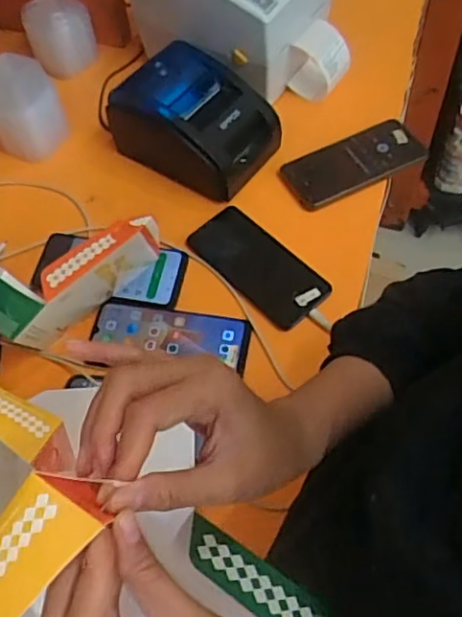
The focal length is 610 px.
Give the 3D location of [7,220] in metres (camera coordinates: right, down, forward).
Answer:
(-0.283, -0.111, 0.762)

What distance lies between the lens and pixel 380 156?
724mm

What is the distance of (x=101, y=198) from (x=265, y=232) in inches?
8.41

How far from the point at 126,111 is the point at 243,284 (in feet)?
0.816

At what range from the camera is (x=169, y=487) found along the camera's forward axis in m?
0.274

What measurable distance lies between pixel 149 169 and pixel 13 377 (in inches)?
11.97

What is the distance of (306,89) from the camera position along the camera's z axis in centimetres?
82.2

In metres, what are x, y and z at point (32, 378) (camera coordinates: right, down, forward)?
(-0.208, 0.074, 0.639)

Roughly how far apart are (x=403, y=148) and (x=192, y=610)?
0.615 meters

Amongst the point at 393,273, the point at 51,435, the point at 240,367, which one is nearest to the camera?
the point at 51,435

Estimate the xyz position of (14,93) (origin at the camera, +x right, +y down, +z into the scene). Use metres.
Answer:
(-0.260, -0.259, 0.719)

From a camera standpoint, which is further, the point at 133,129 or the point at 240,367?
the point at 133,129

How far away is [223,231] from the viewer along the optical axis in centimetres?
70.0

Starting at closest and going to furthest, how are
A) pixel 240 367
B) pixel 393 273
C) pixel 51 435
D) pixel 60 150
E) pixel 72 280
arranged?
pixel 51 435
pixel 72 280
pixel 240 367
pixel 60 150
pixel 393 273

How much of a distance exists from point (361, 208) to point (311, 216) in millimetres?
58

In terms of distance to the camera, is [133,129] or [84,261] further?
[133,129]

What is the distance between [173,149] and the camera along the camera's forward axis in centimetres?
70.1

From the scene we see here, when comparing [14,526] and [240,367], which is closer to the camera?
[14,526]

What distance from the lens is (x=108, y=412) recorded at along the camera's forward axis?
0.279 m

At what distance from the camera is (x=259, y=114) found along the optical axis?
0.714 meters

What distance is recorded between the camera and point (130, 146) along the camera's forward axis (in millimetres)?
753

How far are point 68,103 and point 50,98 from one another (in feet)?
0.390

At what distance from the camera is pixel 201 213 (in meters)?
0.717
